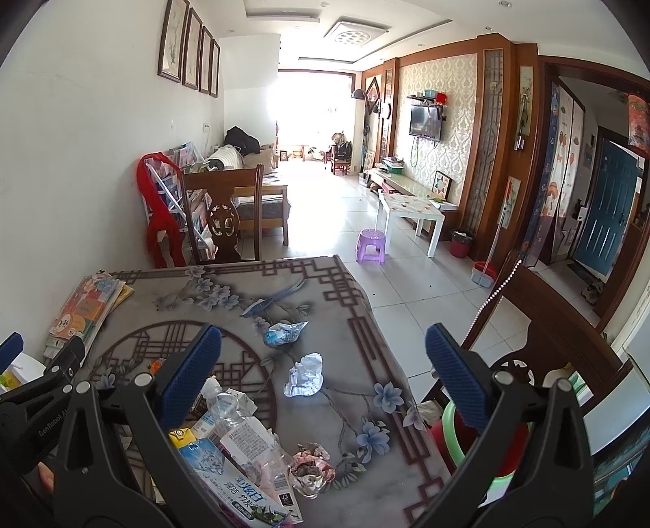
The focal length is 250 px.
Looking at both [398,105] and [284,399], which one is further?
[398,105]

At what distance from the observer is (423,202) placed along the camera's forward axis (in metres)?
2.405

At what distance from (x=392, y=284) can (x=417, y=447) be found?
1676 mm

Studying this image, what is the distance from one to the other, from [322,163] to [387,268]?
3.939 m

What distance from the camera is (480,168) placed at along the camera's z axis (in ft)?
6.741

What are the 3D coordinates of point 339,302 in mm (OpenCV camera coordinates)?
(41, 121, 617)

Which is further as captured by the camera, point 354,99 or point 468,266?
point 354,99

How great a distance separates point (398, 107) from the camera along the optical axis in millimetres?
3454

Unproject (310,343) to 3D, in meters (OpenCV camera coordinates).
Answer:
(-0.025, 0.187, 0.500)

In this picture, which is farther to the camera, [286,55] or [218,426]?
[286,55]

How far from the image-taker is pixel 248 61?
106.83 inches

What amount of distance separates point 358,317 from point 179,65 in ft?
6.681

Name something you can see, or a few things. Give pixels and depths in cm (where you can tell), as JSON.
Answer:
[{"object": "blue-white wrapper", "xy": [284, 333], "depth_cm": 46.4}, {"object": "bottle", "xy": [244, 431], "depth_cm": 24.2}, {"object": "white crumpled paper", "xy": [306, 375], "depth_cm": 38.3}, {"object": "crumpled pink wad", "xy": [312, 469]}]

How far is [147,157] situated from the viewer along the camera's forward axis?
99.0 cm

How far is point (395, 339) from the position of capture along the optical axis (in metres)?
1.440

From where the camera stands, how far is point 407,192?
2.956 m

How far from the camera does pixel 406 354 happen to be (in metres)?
1.335

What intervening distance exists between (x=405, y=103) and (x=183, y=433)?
4.244 metres
